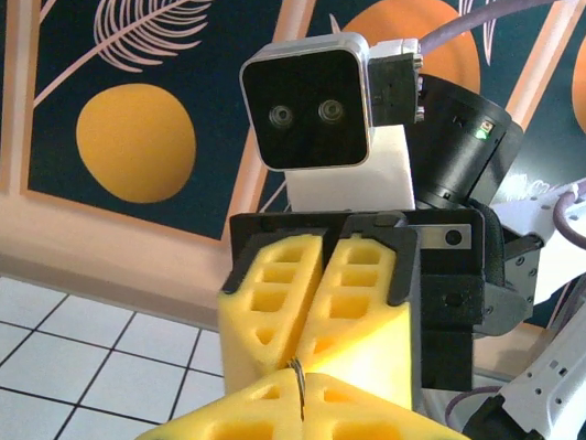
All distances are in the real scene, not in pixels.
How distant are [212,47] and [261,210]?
244 mm

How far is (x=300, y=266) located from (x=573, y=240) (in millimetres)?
233

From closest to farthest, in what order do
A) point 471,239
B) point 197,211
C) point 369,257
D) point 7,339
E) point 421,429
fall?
point 421,429 < point 369,257 < point 471,239 < point 7,339 < point 197,211

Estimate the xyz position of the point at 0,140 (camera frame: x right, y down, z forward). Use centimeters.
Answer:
(-43.6, -11.8, 64.9)

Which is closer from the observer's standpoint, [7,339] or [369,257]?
[369,257]

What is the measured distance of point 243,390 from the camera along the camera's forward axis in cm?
8.0

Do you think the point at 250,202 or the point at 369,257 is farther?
the point at 250,202

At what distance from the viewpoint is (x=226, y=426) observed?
7.0 centimetres

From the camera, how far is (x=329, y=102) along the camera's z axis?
14.8 centimetres

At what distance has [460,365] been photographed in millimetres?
157

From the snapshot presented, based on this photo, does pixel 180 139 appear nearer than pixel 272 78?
No

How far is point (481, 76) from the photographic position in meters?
0.625

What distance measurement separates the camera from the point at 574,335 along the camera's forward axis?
1.336 ft

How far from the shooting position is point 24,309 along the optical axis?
580 mm

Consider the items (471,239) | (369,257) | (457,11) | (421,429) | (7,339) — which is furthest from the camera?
(457,11)

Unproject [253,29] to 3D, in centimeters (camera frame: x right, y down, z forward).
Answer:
(-5.3, -26.0, 60.3)

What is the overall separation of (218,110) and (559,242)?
0.487 meters

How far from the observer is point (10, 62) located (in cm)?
61.4

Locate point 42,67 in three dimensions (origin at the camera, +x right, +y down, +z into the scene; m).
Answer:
(-0.353, -0.214, 0.617)

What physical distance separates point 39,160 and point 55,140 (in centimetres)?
4.3

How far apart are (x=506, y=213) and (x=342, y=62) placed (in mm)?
221

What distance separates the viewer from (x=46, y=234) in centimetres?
69.5

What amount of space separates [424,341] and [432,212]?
0.160 ft
